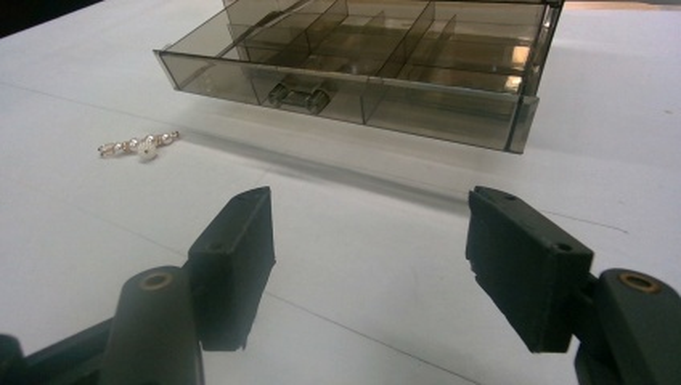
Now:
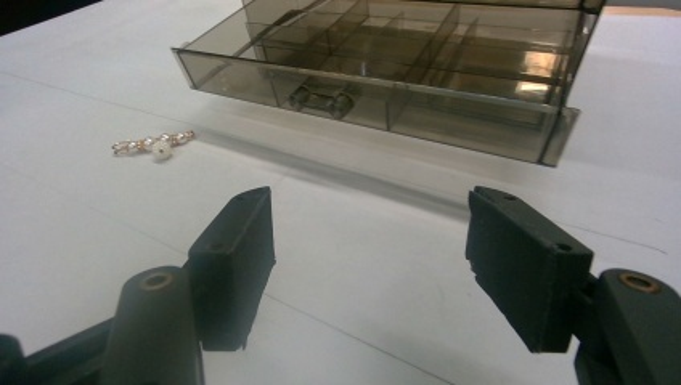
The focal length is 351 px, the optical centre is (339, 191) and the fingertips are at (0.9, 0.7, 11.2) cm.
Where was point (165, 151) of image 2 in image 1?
[150, 151]
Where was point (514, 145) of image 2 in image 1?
[483, 134]
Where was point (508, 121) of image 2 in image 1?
[478, 111]
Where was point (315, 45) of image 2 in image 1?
[294, 45]
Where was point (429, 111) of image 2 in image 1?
[404, 105]
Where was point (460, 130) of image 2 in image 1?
[433, 122]
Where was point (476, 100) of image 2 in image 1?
[445, 91]
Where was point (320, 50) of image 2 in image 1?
[299, 49]
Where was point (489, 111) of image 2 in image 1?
[461, 103]
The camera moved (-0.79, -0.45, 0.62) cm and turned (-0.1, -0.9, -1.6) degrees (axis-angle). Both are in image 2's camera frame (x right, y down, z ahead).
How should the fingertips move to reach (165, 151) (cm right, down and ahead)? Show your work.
In image 1: (150, 151)
Lens distortion: small
Without the rotation = (150, 151) rotated by (0.1, 0.9, 1.6) degrees = (158, 146)
Parallax in x = 158 - 165 = -7 px, too small to triangulate
Depth ≈ 23.7 cm
Right of the camera = (x - centre x) * depth / focal length = (165 - 339) * 23.7 / 351 = -11.7 cm
Down from the camera = (y - centre y) * depth / focal length = (151 - 191) * 23.7 / 351 = -2.7 cm
From the fingertips = (right, down, depth) - fingertips = (-11.7, -2.7, 23.7) - (0.9, 0.7, 11.2) = (-12.6, -3.4, 12.5) cm
If I closed now, would that point be between the fingertips? no
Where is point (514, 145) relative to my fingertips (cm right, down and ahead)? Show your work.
In image 1: (483, 134)
Lens distortion: small
Without the rotation = (483, 134) rotated by (0.1, 0.9, 1.6) degrees = (491, 137)
Parallax in x = 491 - 514 = -23 px
Pixels from centre = 491 - 339 = 152 px
Depth = (focal length * move right - pixels from centre * move ahead) / parallax = (351 * (-0.79) - 152 * 0.62) / (-23) = (-277.29 - 94.24) / (-23) = -371.53 / (-23) = 16.2 cm
Right of the camera = (x - centre x) * depth / focal length = (514 - 339) * 16.2 / 351 = 8.1 cm
Down from the camera = (y - centre y) * depth / focal length = (145 - 191) * 16.2 / 351 = -2.1 cm
From the fingertips = (right, down, depth) - fingertips = (8.1, -2.1, 16.2) - (0.9, 0.7, 11.2) = (7.2, -2.8, 5.0) cm
If I closed now, would that point be between the fingertips? no
